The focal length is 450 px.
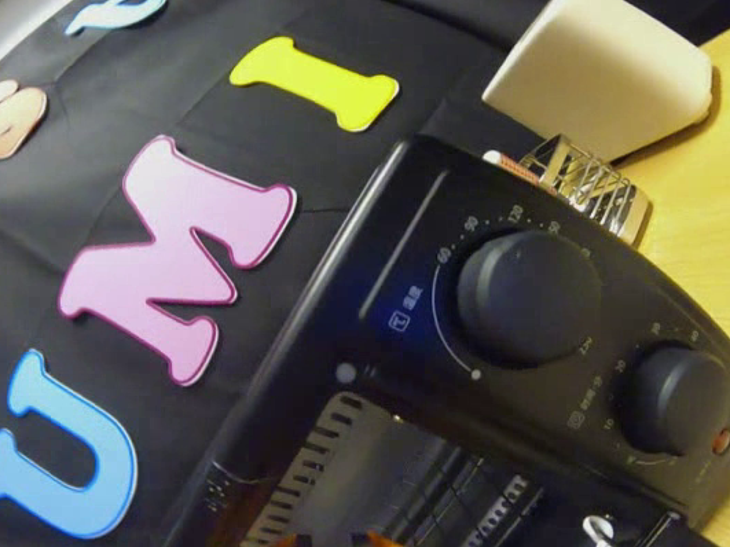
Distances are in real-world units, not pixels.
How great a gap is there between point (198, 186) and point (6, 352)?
0.469 m

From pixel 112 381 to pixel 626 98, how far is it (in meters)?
0.767

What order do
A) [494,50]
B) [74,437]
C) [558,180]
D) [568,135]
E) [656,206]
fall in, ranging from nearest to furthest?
1. [656,206]
2. [558,180]
3. [568,135]
4. [74,437]
5. [494,50]

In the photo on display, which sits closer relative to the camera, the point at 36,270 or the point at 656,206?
the point at 656,206

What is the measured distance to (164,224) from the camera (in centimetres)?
65.2

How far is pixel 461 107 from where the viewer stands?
736 millimetres

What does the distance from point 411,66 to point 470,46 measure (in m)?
0.158

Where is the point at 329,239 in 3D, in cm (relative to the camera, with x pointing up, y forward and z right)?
(5.8, 65.9, -5.1)

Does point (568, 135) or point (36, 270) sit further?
point (36, 270)

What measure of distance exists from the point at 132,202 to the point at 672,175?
0.722m

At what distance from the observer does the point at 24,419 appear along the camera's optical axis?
1.837 ft

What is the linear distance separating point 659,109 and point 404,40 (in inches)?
23.87

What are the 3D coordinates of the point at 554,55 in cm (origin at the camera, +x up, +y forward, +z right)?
(23.0, 32.8, 16.7)

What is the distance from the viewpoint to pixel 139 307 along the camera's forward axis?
0.619m

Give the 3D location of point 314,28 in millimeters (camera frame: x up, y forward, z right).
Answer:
(570, 767, -83)

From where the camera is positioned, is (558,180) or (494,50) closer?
(558,180)

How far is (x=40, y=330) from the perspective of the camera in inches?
23.64

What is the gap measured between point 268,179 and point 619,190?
498 millimetres

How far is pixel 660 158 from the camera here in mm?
360

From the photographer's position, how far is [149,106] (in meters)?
0.706

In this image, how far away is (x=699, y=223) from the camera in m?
0.265

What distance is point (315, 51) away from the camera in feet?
2.460

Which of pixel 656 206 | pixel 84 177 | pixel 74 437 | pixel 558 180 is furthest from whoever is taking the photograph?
pixel 84 177
